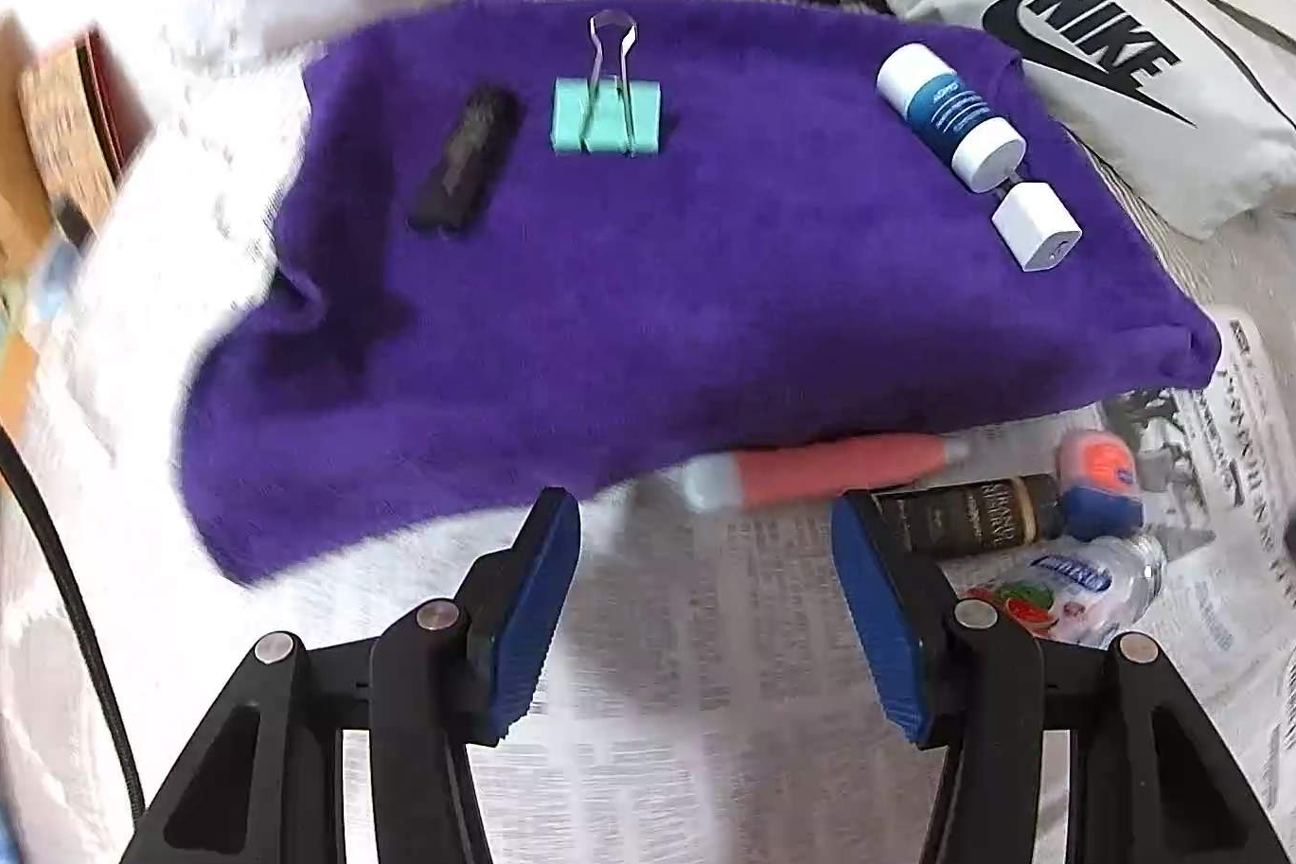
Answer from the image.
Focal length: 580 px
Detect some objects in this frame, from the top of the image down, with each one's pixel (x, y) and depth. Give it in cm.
teal binder clip: [621, 114]; 21.6 cm
pink marker: [737, 479]; 15.2 cm
clear plastic bottle: [1067, 590]; 12.7 cm

